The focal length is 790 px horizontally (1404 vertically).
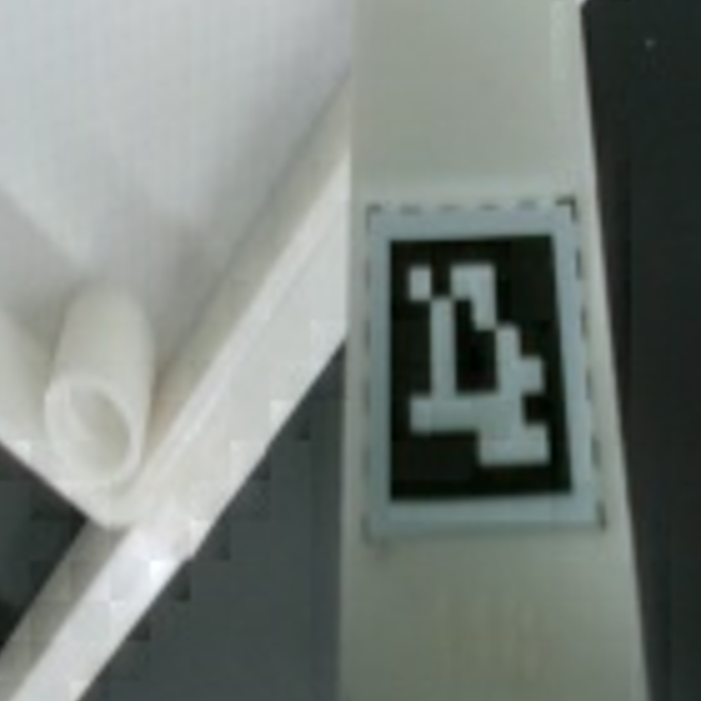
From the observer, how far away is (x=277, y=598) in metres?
0.381

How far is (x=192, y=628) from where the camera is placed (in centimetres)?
39.6

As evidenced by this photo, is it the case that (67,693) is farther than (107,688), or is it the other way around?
(107,688)

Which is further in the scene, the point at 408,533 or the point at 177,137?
the point at 177,137

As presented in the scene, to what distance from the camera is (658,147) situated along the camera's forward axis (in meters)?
0.265

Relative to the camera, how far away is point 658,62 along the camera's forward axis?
0.252 metres

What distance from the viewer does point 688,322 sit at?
0.970 feet

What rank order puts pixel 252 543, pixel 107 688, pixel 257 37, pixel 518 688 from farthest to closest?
pixel 107 688 > pixel 252 543 > pixel 257 37 > pixel 518 688

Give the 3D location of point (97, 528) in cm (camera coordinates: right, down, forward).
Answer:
(-10.9, 4.4, 35.8)

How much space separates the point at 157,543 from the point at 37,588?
103 mm

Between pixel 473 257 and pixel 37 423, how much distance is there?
0.823ft

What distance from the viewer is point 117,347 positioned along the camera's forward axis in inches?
11.56

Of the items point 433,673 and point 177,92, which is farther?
point 177,92

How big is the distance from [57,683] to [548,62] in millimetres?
333

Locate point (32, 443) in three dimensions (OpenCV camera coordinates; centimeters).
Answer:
(-11.4, 1.9, 30.2)

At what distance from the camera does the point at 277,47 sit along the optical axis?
0.838 feet

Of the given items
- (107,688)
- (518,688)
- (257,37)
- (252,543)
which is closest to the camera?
(518,688)

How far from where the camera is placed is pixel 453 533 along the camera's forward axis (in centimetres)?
8.2

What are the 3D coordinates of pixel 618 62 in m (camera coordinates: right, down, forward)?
(0.088, -0.053, 0.253)

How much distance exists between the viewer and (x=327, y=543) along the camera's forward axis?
14.26 inches

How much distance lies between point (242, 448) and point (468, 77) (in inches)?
8.21

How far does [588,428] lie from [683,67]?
0.646ft

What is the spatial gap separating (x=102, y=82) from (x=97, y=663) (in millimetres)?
163
